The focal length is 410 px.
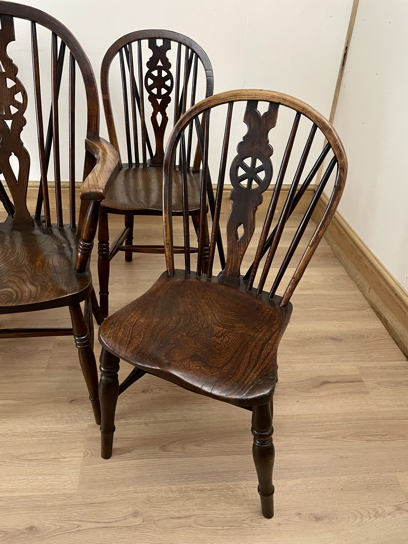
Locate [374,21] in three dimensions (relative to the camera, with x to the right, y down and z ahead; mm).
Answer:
(739, -1084, 1789)

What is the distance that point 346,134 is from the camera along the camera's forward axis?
6.77ft

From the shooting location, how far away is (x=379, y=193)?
1776mm

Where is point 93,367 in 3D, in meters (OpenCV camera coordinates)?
(-0.31, 0.26, 1.14)

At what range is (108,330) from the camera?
3.08ft

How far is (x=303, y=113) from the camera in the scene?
37.9 inches

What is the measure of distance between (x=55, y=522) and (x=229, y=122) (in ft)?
3.53

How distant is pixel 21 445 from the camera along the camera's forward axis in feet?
3.85

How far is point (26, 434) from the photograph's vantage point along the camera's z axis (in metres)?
1.21

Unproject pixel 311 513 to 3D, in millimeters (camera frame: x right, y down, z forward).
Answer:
(276, 620, 1062)

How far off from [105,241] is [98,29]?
1062 mm

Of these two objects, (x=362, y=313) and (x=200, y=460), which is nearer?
(x=200, y=460)

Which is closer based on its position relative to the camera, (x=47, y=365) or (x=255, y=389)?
(x=255, y=389)

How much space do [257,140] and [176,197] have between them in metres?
0.49

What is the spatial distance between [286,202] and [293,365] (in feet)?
2.28

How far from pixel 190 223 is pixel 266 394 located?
1.62 m

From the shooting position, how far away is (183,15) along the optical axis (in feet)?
6.13

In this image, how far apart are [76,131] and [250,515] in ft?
6.04

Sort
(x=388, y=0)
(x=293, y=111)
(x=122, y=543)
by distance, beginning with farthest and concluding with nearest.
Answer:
(x=293, y=111) → (x=388, y=0) → (x=122, y=543)

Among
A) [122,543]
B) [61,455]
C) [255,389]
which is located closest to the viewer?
[255,389]

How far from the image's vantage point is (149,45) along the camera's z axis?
63.2 inches

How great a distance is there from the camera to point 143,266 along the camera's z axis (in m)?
1.96
